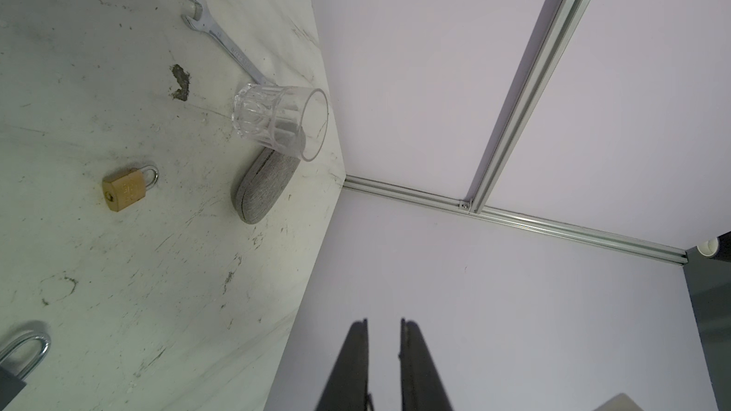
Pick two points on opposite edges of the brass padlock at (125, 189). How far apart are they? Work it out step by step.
Real span ≈ 4.4 cm
Endpoints: (105, 197), (158, 177)
Span in pixels = √((158 - 105)² + (197 - 177)²) = 57 px
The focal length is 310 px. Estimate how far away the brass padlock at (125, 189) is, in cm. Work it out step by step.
Distance = focal length · real span / span in pixels = 310 · 4.4 / 57 = 23.9 cm
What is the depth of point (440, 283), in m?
0.814
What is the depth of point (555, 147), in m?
0.641
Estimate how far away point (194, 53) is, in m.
0.295
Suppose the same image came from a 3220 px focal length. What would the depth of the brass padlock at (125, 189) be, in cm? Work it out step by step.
Distance = focal length · real span / span in pixels = 3220 · 4.4 / 57 = 248.6 cm
